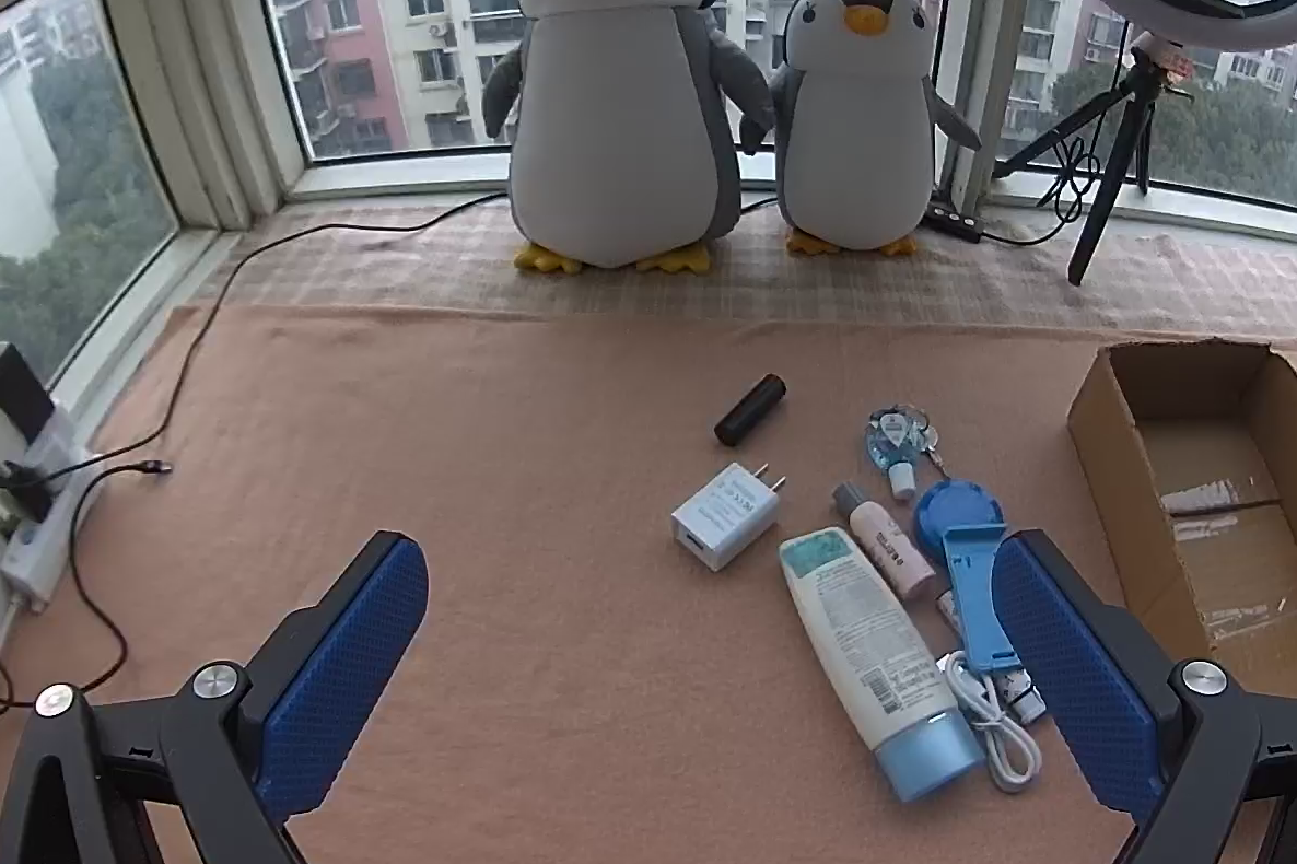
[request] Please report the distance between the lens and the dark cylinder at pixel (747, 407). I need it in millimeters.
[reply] 382 mm
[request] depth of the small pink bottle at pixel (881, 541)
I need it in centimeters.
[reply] 31.4 cm
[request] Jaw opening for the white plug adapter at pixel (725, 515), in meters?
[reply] 0.051 m
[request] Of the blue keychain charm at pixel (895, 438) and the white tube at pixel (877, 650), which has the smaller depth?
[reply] the white tube
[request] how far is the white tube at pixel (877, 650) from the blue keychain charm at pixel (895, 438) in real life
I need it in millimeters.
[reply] 130 mm
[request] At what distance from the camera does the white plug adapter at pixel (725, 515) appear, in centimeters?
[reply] 32.1 cm
